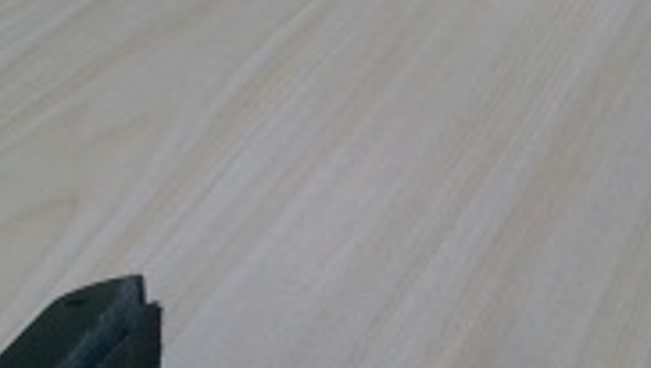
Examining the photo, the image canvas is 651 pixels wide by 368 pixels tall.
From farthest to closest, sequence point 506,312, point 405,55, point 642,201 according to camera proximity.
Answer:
point 405,55, point 642,201, point 506,312

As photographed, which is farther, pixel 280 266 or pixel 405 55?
pixel 405 55

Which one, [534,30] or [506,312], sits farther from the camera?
[534,30]

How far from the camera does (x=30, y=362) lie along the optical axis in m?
0.076

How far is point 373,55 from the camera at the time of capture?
0.251 meters

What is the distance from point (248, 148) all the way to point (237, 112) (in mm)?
15

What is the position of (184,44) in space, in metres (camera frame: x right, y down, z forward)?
(-0.044, -0.043, 0.252)

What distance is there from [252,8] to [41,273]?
0.392 feet

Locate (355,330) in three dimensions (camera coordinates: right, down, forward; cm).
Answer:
(0.7, 3.4, 17.9)

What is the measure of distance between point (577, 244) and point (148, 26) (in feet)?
0.494

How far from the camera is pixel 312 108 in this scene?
0.761ft

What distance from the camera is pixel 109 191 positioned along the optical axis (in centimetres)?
20.7

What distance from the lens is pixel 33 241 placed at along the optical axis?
19.5cm

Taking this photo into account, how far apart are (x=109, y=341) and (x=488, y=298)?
0.119m

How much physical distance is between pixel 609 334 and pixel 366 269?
0.197ft

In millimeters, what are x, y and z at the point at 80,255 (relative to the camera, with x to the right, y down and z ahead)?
(-61, 18, 192)

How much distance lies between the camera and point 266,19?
0.262 m

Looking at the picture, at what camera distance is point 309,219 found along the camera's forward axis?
0.662 ft

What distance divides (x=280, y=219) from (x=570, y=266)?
0.074 meters

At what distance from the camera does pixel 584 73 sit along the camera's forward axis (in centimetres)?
24.8

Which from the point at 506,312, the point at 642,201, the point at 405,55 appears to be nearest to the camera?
the point at 506,312

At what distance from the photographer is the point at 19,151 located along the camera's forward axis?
217 mm

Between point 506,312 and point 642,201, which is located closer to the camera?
point 506,312
